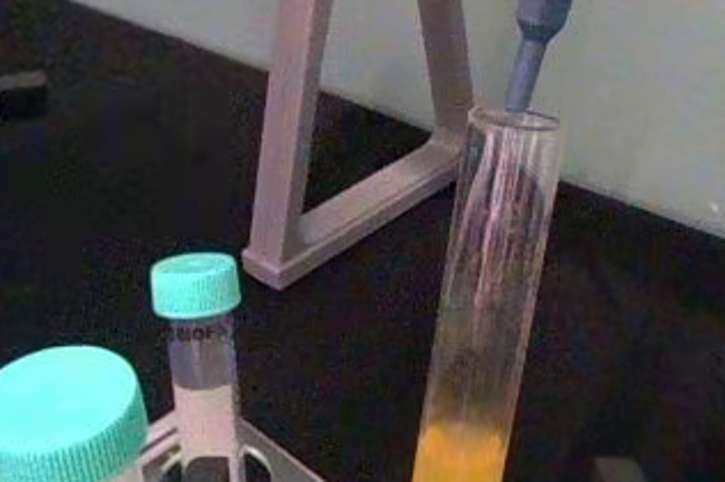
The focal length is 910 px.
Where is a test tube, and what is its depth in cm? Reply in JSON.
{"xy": [510, 148], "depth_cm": 15.8}
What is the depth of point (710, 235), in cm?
45.6
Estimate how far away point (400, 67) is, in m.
0.567
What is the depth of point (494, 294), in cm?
16.6
